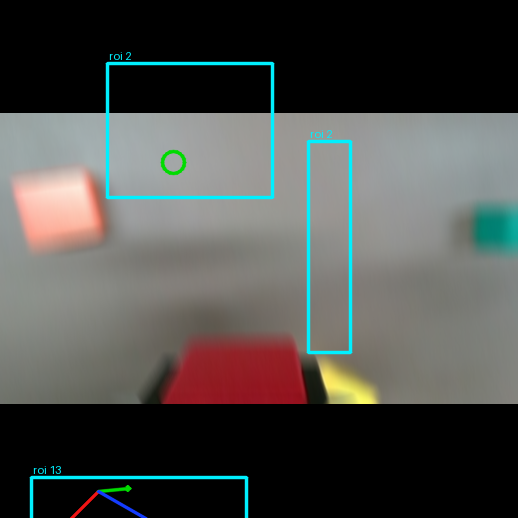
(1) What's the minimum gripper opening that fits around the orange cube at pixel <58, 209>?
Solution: 7.1 centimeters
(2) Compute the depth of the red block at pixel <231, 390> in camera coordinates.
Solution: 11.7 centimeters
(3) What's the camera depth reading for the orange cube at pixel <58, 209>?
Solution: 27.3 centimeters
